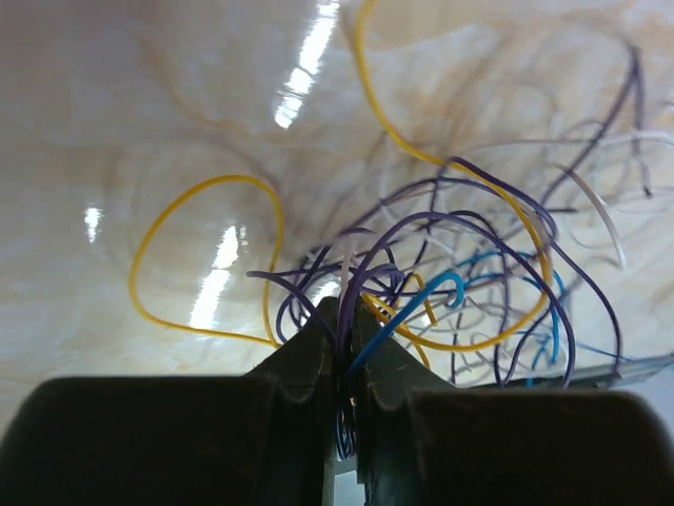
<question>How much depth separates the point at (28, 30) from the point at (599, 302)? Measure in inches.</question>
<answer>Roughly 10.4 in</answer>
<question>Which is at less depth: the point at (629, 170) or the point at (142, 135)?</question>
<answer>The point at (142, 135)</answer>
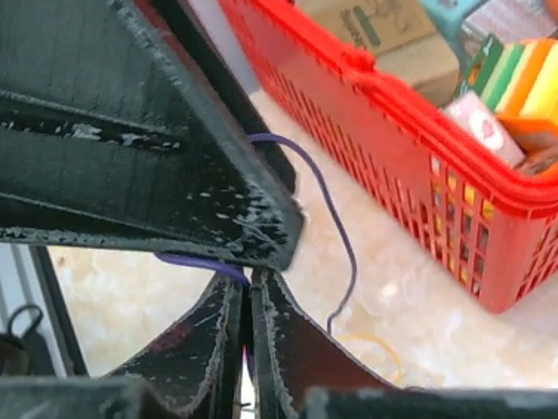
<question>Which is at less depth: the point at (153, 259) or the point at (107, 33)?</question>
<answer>The point at (107, 33)</answer>
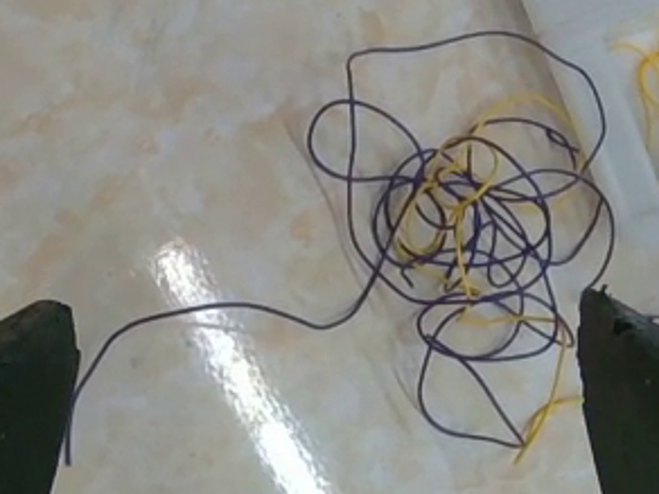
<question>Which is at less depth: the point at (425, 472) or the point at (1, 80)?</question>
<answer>The point at (1, 80)</answer>
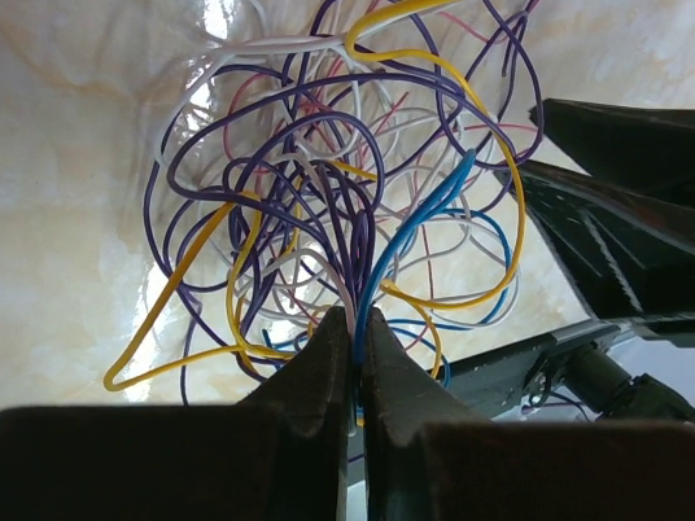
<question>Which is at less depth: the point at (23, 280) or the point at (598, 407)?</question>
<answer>The point at (23, 280)</answer>
